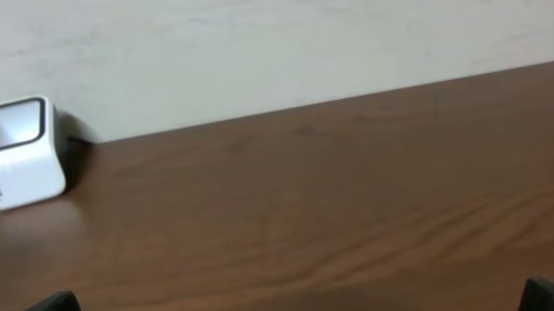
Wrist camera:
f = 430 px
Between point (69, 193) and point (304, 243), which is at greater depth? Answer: Point (69, 193).
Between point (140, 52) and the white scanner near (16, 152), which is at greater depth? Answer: Point (140, 52).
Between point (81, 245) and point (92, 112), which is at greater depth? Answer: Point (92, 112).
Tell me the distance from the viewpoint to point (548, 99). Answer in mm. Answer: Approx. 522 millimetres.
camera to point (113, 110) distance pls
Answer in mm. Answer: Approx. 575 millimetres.
